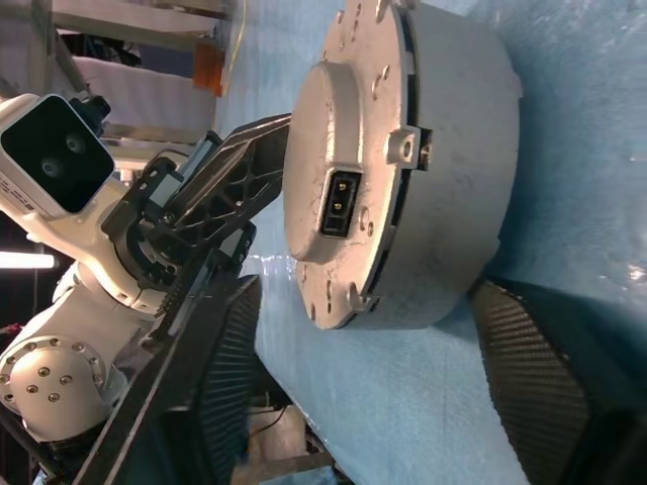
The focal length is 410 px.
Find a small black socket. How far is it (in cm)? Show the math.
Pixel: (339, 202)
Opposite edges: (332, 236), (347, 171)
Apparent span = sqrt((347 - 332)^2 + (236 - 171)^2) = 67 px
Physical span ≈ 1.7 cm
Distance from the camera = focal length * physical span / apparent span = 410 * 1.7 / 67 = 10.4 cm
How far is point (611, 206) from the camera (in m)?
0.076
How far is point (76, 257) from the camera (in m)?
0.196
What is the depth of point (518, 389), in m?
0.078
